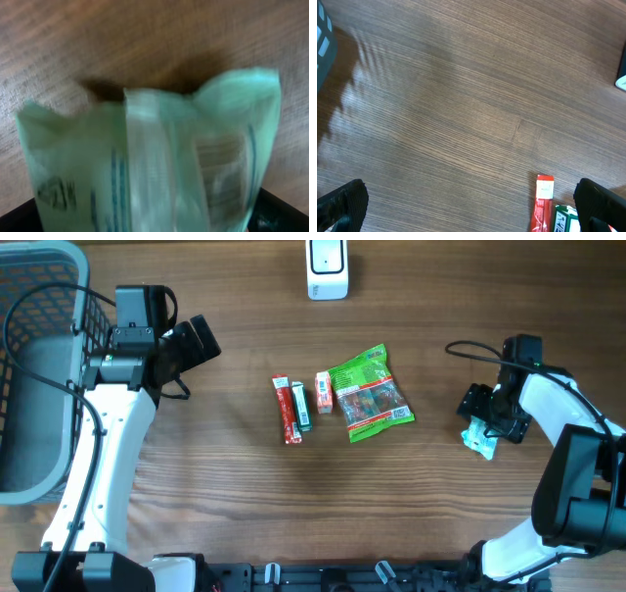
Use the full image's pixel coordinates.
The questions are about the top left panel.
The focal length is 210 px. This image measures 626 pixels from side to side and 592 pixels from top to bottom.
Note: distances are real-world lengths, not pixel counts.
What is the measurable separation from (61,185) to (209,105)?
55 millimetres

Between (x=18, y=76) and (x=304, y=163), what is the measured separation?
126mm

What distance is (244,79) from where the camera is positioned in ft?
0.252

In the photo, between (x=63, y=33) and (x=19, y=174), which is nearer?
(x=63, y=33)

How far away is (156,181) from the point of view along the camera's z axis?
0.204 ft

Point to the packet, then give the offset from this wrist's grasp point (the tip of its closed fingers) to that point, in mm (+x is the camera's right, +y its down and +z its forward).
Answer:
(146, 155), offset (-4, -23, -31)

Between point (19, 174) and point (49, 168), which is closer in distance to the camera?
point (49, 168)

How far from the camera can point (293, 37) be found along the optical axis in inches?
2.94

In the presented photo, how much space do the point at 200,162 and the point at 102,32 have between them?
5.6cm

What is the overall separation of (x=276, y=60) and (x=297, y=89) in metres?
0.015

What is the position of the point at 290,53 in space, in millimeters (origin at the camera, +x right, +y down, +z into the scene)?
(51, -23, 77)

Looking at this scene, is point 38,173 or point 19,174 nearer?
point 38,173

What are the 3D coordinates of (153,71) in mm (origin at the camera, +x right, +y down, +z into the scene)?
(0, -17, 79)

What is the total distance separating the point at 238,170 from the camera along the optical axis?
0.212ft

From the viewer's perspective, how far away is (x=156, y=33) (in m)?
0.074

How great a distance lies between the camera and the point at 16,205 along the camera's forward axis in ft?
0.331

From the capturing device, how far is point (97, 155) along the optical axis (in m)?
0.064

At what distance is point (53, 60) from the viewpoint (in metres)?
0.078
